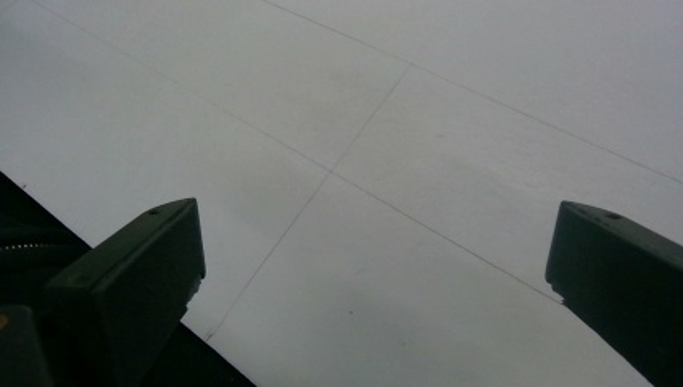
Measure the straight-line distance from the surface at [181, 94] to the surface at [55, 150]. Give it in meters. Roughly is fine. Somewhere around 0.09 m.
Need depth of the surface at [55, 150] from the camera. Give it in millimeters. 222 mm from the camera.
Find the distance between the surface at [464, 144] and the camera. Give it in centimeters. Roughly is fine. About 20 cm.
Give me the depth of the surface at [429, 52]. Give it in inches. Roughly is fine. It's 9 in away.
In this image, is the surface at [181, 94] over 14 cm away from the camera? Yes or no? Yes.
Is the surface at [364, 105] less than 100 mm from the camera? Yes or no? No.
